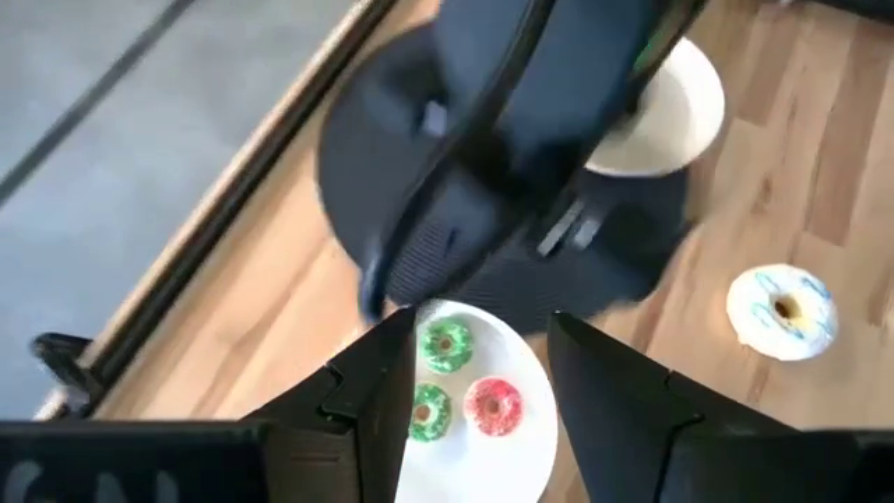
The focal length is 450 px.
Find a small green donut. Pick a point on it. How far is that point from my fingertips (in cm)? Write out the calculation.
Where the fingertips would meet: pixel (492, 335), depth ≈ 11.0 cm
Small green donut: pixel (429, 424), depth ≈ 36.4 cm
Ahead = object depth − fingertip depth = 36.4 − 11.0 = 25.4 cm
Right of the fingertips ≈ -2.7 cm
Down from the fingertips ≈ 11.6 cm
Total distance = √(ahead² + right² + down²) = √(25.4² + (-2.7)² + 11.6²) = 28.1 cm
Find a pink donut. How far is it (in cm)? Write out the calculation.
Location: (492, 404)
Opposite edges: (472, 384), (515, 427)
Size in the image = √((515 − 472)² + (427 − 384)²) = 61 px
Physical size ≈ 4.8 cm
Depth = focal length × physical size / size in the image = 450 × 4.8 / 61 = 35.4 cm
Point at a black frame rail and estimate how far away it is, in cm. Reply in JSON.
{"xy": [88, 382], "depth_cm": 38.0}
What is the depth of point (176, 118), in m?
1.52
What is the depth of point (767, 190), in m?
0.46
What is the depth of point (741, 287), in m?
0.40
